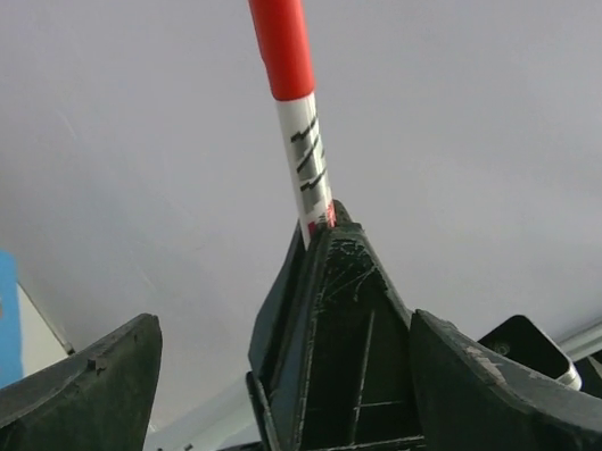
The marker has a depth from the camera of 11cm.
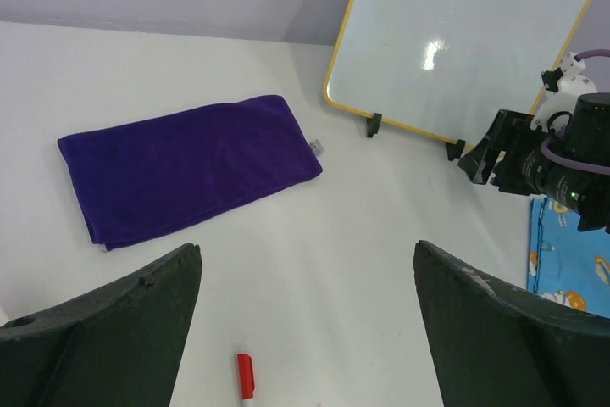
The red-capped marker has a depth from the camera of 36cm.
